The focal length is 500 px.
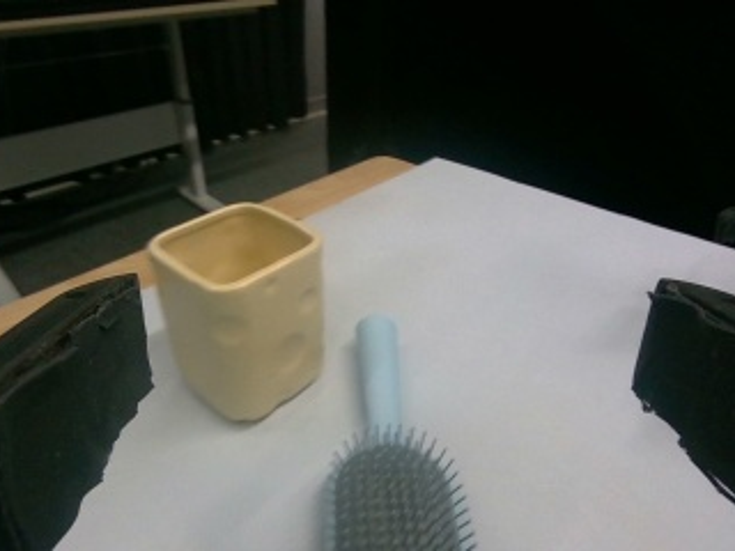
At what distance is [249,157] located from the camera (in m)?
2.378

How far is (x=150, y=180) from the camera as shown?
2.113 metres

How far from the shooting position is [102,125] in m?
1.581

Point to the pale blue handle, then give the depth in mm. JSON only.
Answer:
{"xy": [380, 363], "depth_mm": 338}

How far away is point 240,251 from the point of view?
1.132 feet

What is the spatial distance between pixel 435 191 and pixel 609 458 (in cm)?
37.7

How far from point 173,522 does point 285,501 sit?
2.41 inches

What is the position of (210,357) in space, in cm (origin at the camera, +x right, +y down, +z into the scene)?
(-9.2, 4.8, 28.8)

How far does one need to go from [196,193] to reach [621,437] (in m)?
1.818

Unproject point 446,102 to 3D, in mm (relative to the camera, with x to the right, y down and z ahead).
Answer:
(165, -365, 1057)

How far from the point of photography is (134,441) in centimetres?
30.4

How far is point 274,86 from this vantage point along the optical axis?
2554mm

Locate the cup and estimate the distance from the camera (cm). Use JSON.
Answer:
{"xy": [240, 308], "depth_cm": 26.3}

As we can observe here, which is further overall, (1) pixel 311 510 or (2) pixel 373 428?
(2) pixel 373 428

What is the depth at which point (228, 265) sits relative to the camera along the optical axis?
34.4 cm

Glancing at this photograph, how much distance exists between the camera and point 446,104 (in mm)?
1058

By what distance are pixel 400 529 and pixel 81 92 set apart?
1880 millimetres

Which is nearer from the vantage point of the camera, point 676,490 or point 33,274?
point 676,490

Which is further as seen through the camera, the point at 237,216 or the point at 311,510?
the point at 237,216
